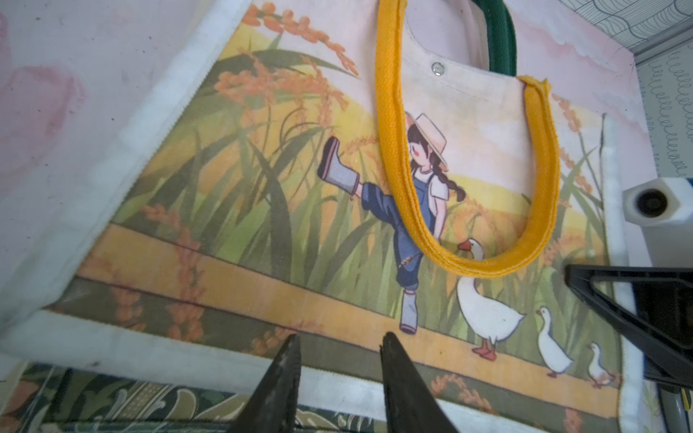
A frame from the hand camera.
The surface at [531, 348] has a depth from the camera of 0.176 m.
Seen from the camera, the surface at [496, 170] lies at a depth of 0.196 m.
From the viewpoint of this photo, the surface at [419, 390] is 0.067 m away.
